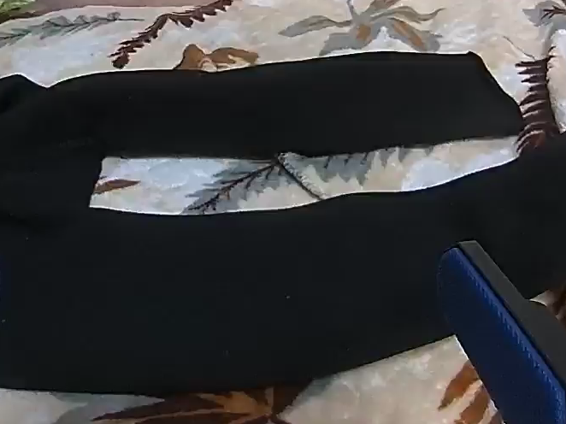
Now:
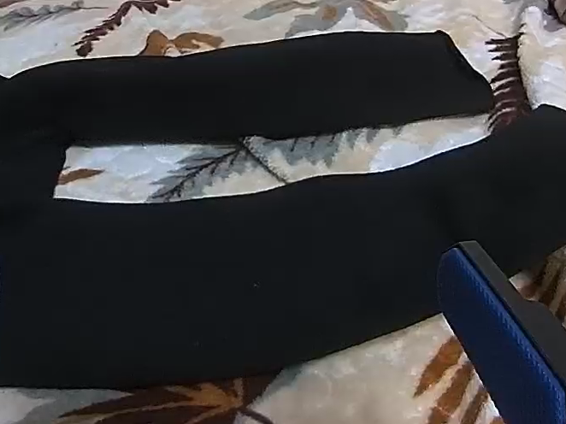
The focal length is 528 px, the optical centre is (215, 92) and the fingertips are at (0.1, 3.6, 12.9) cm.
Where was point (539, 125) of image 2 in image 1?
out of view
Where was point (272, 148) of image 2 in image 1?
[306, 164]
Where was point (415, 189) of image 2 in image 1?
[444, 208]
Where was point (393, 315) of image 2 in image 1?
[418, 328]
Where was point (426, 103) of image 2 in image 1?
[456, 124]
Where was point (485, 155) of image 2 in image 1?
[513, 175]
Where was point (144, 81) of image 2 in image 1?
[180, 95]
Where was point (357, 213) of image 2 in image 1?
[387, 230]
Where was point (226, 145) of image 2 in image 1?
[261, 160]
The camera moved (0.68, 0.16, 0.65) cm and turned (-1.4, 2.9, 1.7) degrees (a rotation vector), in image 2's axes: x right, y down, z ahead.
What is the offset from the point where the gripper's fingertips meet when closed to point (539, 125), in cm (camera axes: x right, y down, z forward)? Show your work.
Same point in image 1: out of view, so can't triangulate
Depth ≈ 24.6 cm
Right of the camera ≈ 17.5 cm
Down from the camera ≈ 1.8 cm
Offset = (right, down, depth) - fingertips = (17.5, 1.8, 24.6) - (0.1, 3.6, 12.9) = (17.4, -1.8, 11.7) cm
Between the fingers? no
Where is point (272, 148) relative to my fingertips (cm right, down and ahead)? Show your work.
Same point in image 1: (306, 164)
Lens distortion: small
Corrected for the turn = (306, 164) rotated by (1.4, -2.9, -1.7) degrees = (280, 148)
Parallax in x = 280 - 272 = 8 px, too small to triangulate
Depth ≈ 32.7 cm
Right of the camera = (x - centre x) * depth / focal length = (272 - 215) * 32.7 / 528 = 3.5 cm
Down from the camera = (y - centre y) * depth / focal length = (148 - 92) * 32.7 / 528 = 3.5 cm
Offset = (right, down, depth) - fingertips = (3.5, 3.5, 32.7) - (0.1, 3.6, 12.9) = (3.4, -0.1, 19.8) cm
Between the fingers? no
